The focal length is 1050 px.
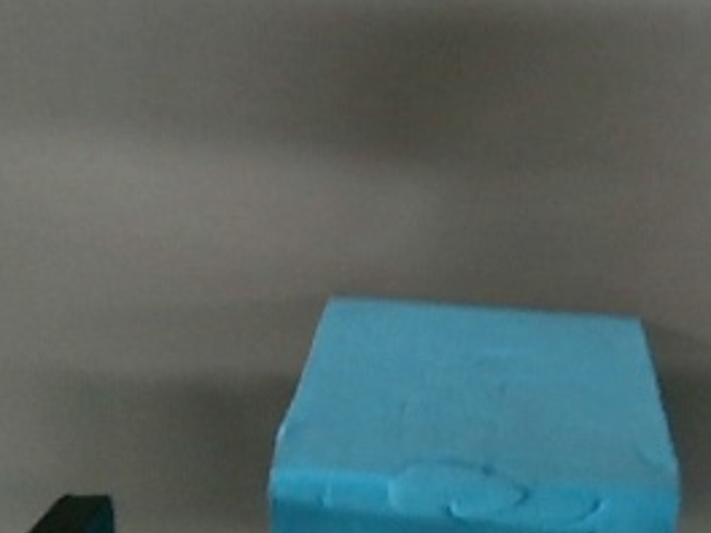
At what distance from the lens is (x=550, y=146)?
7.52 inches

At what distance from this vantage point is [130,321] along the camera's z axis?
8.52 inches

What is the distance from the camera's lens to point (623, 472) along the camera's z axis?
152 mm

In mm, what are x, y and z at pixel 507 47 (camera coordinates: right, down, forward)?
(27, -40, 185)

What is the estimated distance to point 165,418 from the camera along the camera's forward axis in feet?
0.735

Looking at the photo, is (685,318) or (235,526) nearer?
(685,318)

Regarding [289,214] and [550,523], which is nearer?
[550,523]

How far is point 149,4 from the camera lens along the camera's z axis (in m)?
0.191

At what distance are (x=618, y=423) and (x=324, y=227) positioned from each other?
6.9 centimetres

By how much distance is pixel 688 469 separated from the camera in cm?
21.3

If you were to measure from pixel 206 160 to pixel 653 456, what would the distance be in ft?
0.321

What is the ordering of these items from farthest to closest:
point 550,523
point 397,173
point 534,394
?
1. point 397,173
2. point 534,394
3. point 550,523

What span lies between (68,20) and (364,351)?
81 millimetres

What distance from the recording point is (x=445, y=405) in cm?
17.1

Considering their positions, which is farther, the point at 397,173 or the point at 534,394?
the point at 397,173

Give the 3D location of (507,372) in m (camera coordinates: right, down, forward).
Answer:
(0.026, 0.018, 0.180)

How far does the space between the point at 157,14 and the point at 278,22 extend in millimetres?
22

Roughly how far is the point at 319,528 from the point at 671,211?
89mm

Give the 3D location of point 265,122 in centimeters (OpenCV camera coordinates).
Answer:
(-1.6, -2.7, 19.6)

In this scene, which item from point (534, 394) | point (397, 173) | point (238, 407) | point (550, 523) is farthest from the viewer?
point (238, 407)

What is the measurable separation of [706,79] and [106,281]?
12.2 cm

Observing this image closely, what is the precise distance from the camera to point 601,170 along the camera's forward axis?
192 millimetres

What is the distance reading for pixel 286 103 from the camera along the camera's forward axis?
0.194 meters
